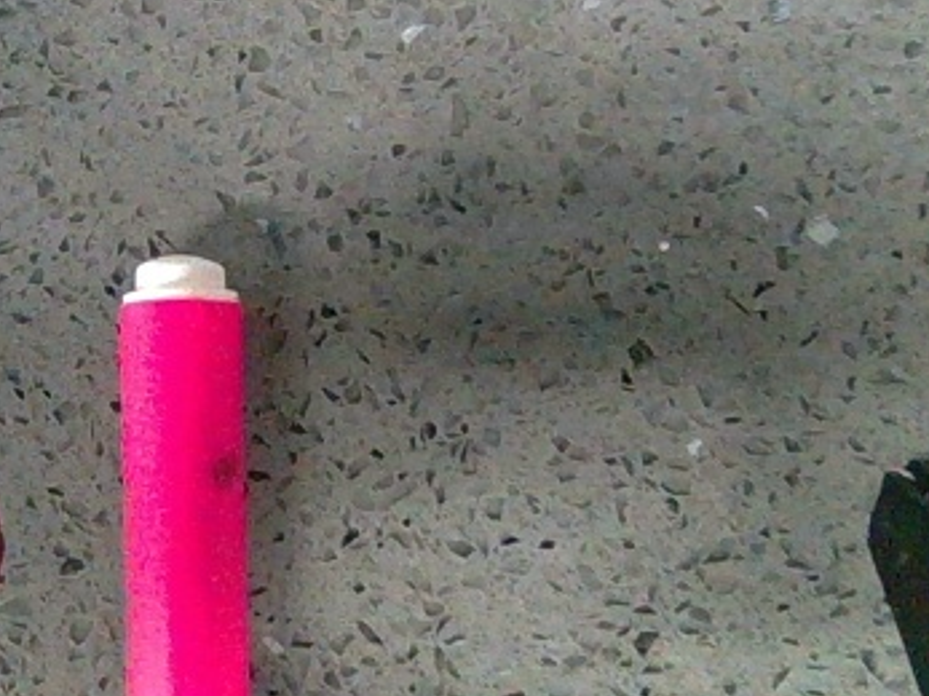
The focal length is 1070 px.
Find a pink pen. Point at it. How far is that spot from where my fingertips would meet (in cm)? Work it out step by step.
Where the fingertips would meet: pixel (410, 491), depth ≈ 10.0 cm
Pink pen: pixel (180, 319), depth ≈ 13.2 cm
Forward = object depth - fingertip depth = 13.2 - 10.0 = 3.2 cm
Right of the fingertips ≈ -2.6 cm
Down from the fingertips ≈ -1.4 cm
Straight-line distance = √(forward² + right² + down²) = √(3.2² + (-2.6)² + (-1.4)²) = 4.4 cm
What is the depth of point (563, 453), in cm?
13.9
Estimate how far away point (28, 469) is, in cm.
14.9
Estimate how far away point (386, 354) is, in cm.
14.4
